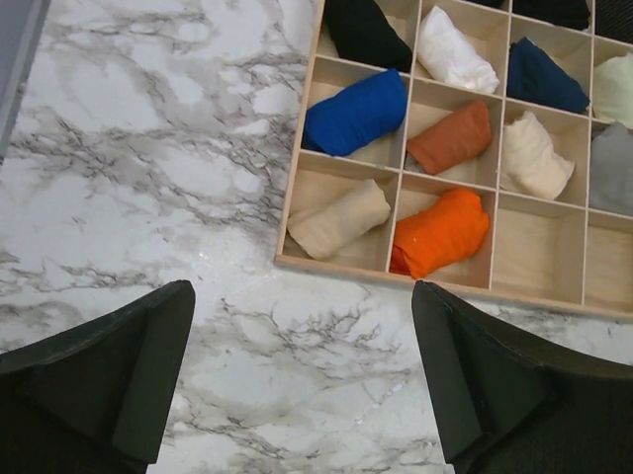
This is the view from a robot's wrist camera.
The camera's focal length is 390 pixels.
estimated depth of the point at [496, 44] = 45.9 cm.
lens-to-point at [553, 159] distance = 44.1 cm.
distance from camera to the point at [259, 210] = 42.7 cm.
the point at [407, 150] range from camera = 41.4 cm.
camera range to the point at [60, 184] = 40.1 cm.
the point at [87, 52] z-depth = 42.6 cm.
